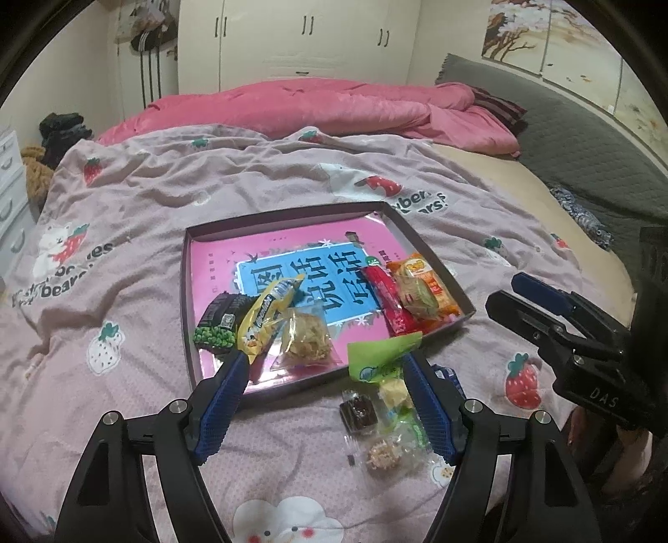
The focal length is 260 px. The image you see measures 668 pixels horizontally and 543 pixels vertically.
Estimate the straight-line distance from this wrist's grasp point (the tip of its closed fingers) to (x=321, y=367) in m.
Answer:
0.10

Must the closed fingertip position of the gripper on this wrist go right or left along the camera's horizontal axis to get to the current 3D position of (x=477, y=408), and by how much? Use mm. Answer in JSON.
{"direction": "right", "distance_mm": 51}

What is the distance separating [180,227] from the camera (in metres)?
0.32

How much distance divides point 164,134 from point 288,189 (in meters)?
0.37

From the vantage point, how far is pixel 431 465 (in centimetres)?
17.7

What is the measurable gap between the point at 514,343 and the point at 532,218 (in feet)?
1.31

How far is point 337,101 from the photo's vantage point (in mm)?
671

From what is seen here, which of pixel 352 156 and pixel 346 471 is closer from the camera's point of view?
pixel 346 471

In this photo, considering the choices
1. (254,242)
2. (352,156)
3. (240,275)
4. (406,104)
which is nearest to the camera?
(240,275)

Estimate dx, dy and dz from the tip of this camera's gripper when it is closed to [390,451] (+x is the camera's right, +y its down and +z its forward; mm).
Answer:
(47, 92, 33)

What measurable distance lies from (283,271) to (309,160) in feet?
0.92

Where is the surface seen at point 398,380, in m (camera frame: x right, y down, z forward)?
(0.061, 0.083, 0.210)

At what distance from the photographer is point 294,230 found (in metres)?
0.36

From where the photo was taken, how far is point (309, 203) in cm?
40.8

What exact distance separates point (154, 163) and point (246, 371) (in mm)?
522

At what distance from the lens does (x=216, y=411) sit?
76mm

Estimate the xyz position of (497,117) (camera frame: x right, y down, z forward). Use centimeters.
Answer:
(102.2, -101.8, 105.4)

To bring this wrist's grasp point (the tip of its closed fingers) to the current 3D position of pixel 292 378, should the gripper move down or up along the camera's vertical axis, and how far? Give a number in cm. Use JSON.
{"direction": "down", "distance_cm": 4.7}

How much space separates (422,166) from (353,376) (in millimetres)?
533

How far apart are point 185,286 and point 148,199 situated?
0.22 meters

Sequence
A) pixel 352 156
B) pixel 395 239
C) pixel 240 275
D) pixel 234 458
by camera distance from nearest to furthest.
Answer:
1. pixel 234 458
2. pixel 240 275
3. pixel 395 239
4. pixel 352 156

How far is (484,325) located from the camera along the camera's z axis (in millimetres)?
281

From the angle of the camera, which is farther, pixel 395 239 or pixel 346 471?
pixel 395 239

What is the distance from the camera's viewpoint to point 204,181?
402mm

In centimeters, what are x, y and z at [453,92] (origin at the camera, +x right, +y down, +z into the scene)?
(75.2, -116.7, 109.5)

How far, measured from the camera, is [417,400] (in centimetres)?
9.5
